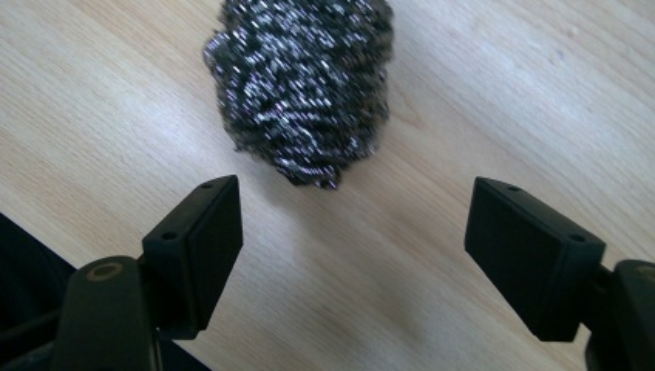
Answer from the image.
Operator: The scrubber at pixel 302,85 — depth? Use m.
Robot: 0.082 m.
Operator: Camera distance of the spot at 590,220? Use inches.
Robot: 4.8 in.
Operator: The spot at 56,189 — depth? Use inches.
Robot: 5.5 in.
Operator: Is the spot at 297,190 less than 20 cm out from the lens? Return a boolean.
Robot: True
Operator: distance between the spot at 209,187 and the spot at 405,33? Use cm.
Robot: 8.8 cm.
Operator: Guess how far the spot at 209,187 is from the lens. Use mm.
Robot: 90 mm.
